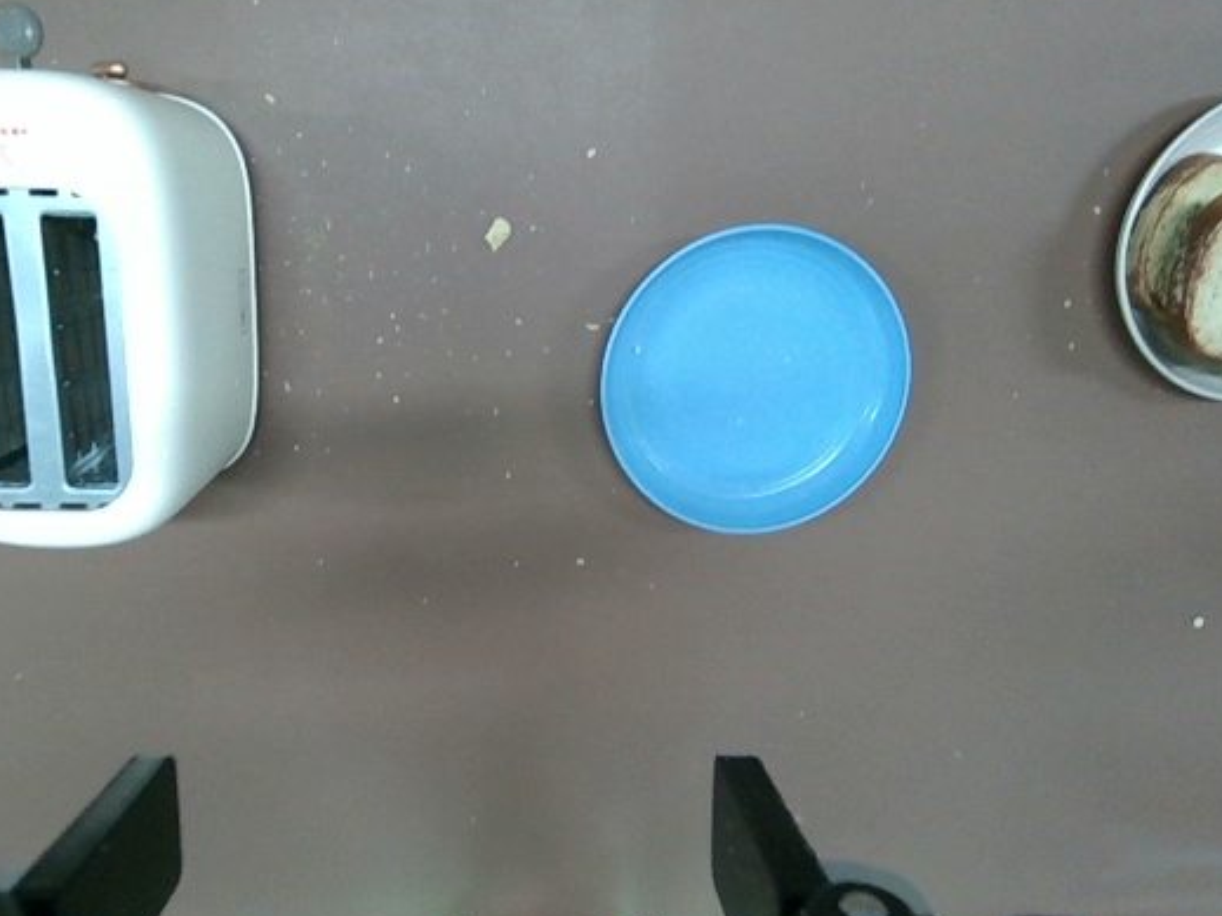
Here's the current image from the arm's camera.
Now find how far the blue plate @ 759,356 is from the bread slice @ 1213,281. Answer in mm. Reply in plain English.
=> That's roughly 261 mm.
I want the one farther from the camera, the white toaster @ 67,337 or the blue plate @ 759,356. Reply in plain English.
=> The blue plate is the farther one.
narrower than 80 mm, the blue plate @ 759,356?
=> No
